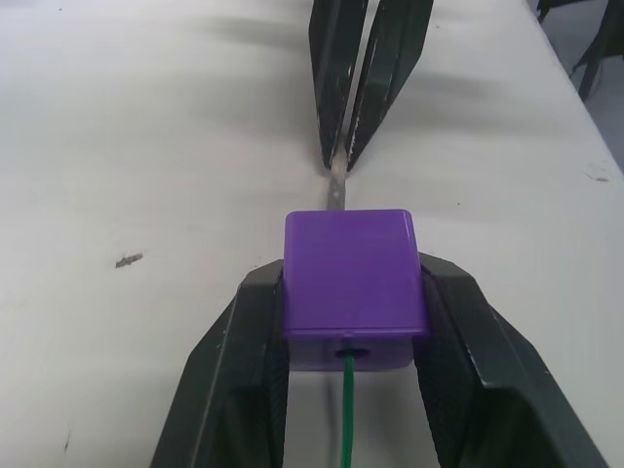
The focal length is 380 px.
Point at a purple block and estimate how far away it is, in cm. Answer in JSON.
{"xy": [353, 276], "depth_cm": 7.9}
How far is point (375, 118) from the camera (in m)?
0.111
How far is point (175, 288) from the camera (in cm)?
10.1
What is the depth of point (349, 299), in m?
0.076
